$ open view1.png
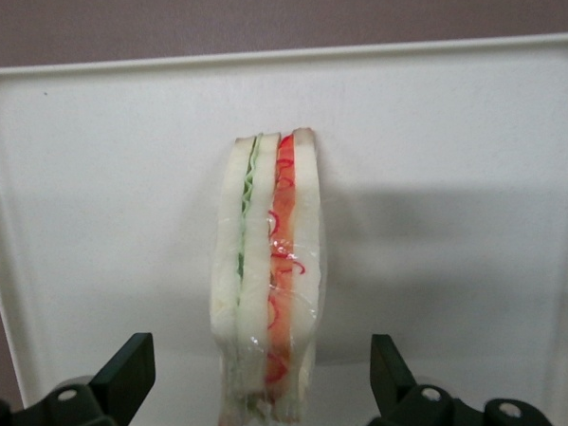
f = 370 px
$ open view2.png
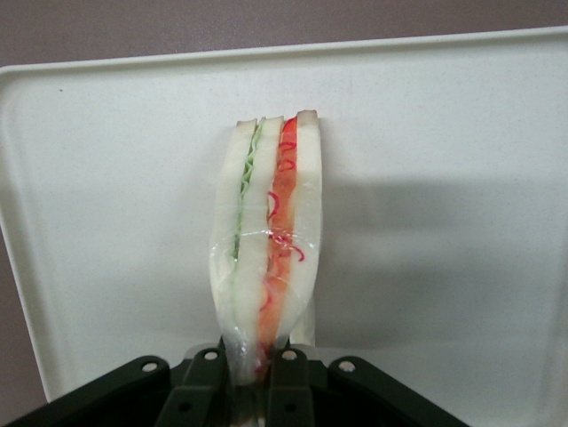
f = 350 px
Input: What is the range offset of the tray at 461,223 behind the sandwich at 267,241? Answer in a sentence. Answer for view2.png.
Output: Depth difference is 6.4 centimeters.
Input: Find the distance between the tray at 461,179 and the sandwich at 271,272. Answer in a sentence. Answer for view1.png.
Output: The distance is about 13.0 centimeters.
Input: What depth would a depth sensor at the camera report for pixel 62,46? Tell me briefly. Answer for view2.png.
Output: Maybe 20.8 centimeters.
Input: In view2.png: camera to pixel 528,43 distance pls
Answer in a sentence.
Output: The depth is 18.4 centimeters.
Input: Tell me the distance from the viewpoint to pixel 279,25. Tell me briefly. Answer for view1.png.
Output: Looks like 20.4 centimeters.
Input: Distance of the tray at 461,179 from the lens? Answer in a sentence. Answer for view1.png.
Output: It's roughly 21.0 centimeters from the lens.
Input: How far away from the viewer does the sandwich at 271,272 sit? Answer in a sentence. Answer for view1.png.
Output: That's 15.1 centimeters.
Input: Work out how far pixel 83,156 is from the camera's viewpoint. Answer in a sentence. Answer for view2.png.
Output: It's about 22.3 centimeters away.
